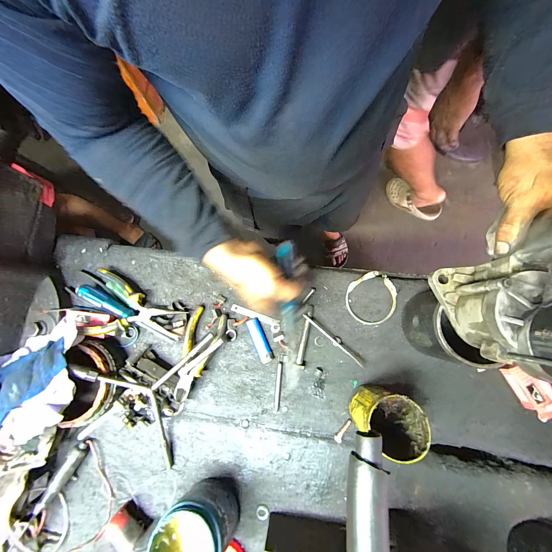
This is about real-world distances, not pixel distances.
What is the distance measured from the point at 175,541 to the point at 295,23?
574 millimetres

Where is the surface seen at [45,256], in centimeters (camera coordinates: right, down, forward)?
(-43.2, -3.6, 47.3)

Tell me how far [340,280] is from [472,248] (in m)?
1.057

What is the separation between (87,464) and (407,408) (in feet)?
1.708

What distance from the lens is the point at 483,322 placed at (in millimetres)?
273

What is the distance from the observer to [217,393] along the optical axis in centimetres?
43.7

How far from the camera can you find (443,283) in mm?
331

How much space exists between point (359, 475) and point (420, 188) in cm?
109.5

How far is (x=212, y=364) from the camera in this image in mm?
450

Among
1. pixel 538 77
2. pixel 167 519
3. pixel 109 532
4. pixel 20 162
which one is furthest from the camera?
pixel 20 162

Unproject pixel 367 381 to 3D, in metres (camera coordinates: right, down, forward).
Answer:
(0.155, 0.178, 0.428)

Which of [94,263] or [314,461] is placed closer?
[314,461]

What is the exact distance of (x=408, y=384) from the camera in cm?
42.3

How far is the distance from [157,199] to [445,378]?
0.518 meters

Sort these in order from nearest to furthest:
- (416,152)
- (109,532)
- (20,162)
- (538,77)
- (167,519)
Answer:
(538,77), (167,519), (109,532), (20,162), (416,152)

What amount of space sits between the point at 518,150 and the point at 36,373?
66.6cm

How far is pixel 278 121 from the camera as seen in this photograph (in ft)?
0.849

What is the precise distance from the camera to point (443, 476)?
387 millimetres

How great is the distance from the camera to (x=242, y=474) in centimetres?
40.4

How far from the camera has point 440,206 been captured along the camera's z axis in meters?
1.116

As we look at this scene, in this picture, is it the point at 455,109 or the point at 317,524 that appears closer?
the point at 317,524

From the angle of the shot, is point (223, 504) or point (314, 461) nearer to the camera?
point (223, 504)

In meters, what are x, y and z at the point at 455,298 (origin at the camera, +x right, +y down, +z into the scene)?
(0.231, 0.029, 0.325)
